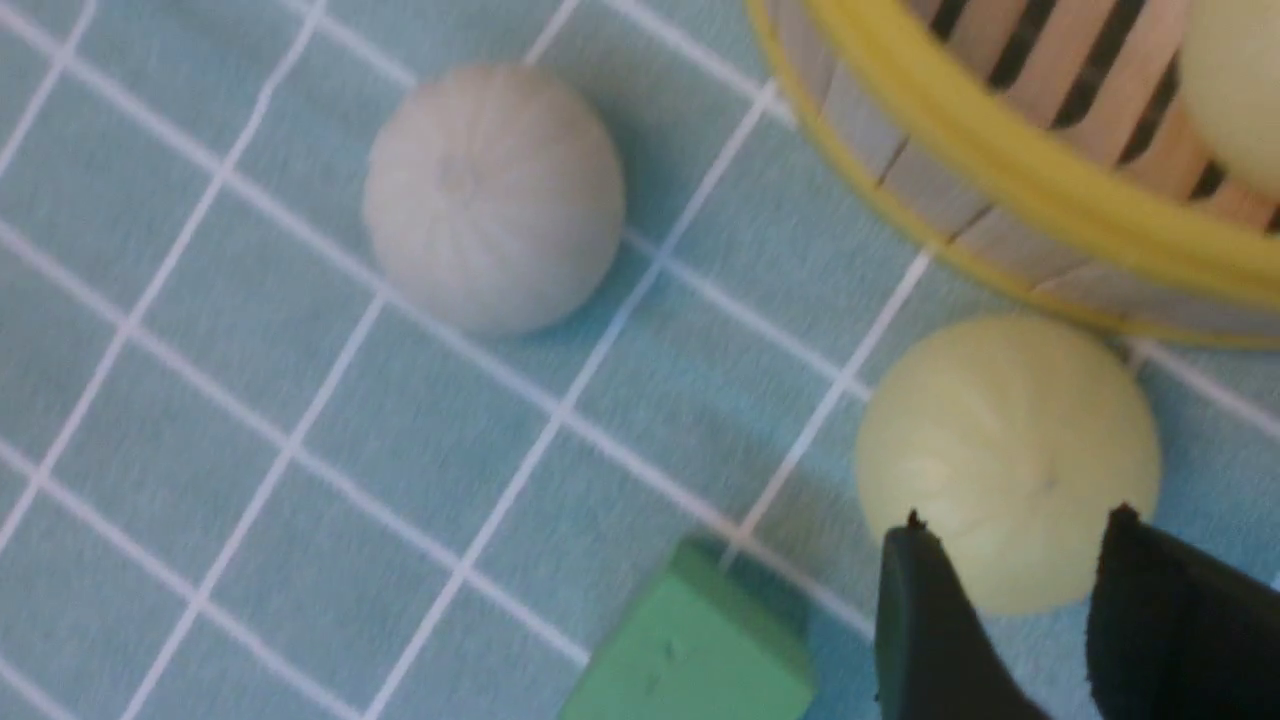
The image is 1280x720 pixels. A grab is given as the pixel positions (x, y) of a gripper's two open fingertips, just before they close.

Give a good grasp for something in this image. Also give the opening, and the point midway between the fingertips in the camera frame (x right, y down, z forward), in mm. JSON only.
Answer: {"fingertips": [[416, 355], [617, 64]], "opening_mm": 76, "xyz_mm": [-31, -36, 196]}

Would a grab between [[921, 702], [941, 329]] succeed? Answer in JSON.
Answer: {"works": false, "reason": "blocked"}

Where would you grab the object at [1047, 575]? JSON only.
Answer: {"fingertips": [[845, 357], [1134, 542]]}

